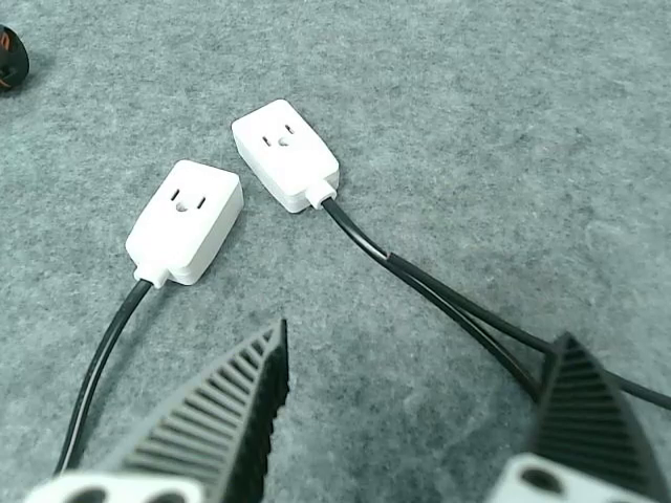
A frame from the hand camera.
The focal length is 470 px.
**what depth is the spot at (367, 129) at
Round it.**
9 inches.

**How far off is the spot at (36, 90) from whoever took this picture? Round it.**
I'd estimate 9 inches.

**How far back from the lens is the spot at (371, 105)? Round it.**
9 inches from the camera.

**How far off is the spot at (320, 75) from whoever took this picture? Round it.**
Its depth is about 10 inches.

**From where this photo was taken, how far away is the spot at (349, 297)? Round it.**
7 inches or so.

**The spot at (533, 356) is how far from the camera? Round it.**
Its depth is about 7 inches.

